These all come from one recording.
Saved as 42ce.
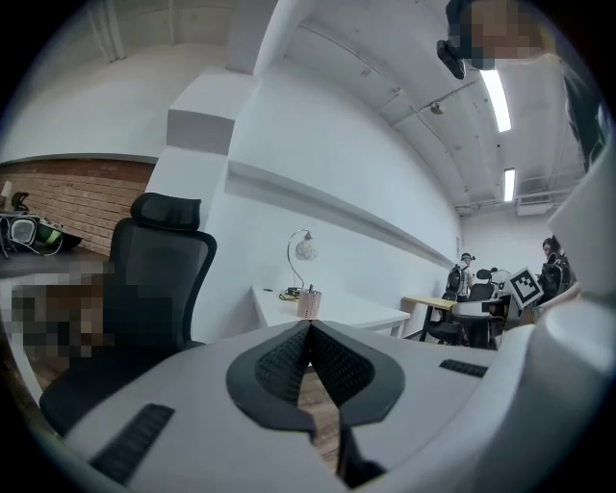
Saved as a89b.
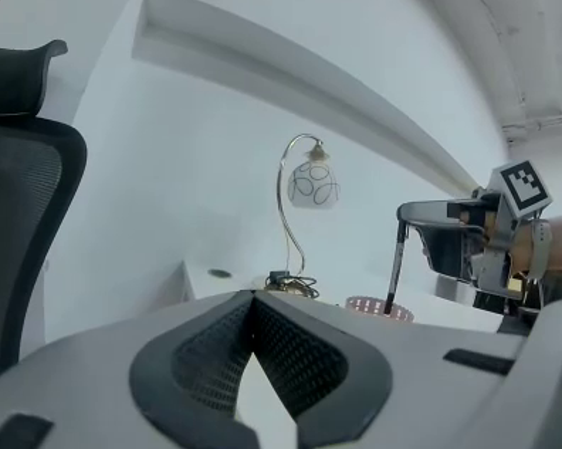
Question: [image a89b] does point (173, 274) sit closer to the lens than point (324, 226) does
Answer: Yes

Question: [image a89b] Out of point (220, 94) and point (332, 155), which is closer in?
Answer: Point (220, 94)

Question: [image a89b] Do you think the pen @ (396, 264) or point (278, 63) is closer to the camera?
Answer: The pen @ (396, 264)

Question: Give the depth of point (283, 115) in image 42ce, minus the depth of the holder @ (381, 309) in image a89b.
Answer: 60.4cm

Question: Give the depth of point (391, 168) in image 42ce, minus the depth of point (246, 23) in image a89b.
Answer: 101.9cm

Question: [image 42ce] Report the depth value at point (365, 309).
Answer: 75.8cm

